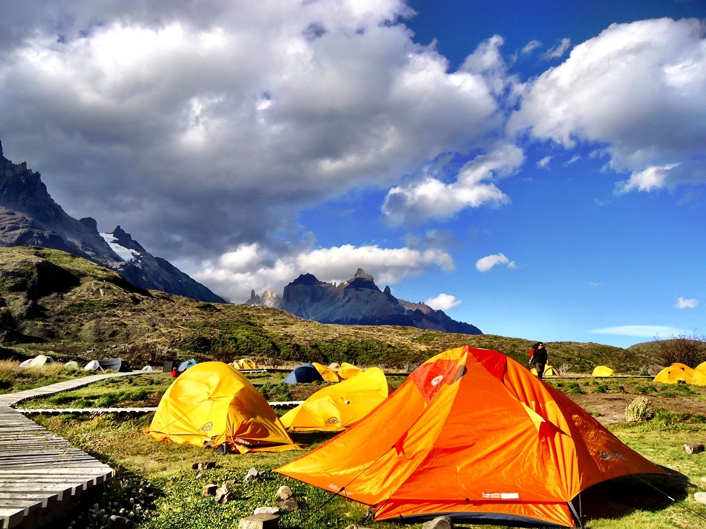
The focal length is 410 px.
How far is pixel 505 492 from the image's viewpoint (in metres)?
6.41

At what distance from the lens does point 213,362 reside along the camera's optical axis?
41.7 ft

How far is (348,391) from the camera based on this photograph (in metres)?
15.1

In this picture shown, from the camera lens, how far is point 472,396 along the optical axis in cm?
720

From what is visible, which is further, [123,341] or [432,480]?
[123,341]

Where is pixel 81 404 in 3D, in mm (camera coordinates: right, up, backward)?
(-12182, -6269, -18500)

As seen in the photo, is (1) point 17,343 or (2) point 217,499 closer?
(2) point 217,499

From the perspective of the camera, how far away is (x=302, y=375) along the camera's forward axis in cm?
2844

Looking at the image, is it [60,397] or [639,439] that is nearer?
[639,439]

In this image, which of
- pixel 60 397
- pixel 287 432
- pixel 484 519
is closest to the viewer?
pixel 484 519

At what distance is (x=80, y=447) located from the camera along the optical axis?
10750 millimetres

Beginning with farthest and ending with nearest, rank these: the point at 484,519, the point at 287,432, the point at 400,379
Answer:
the point at 400,379
the point at 287,432
the point at 484,519

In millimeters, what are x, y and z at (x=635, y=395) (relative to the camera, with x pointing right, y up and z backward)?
(13444, -6253, -19609)

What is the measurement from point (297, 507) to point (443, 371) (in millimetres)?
3460

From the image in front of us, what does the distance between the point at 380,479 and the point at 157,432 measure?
826 cm

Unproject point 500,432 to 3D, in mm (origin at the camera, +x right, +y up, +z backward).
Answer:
(2474, -2818, -6895)

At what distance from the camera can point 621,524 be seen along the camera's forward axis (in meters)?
5.95

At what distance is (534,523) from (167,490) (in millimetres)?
6360

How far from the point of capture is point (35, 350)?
43594 millimetres

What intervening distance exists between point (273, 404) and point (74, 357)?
35.9 m

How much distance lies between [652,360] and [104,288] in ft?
271

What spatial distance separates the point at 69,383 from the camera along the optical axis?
89.2 feet

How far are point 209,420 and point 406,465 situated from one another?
6706 millimetres
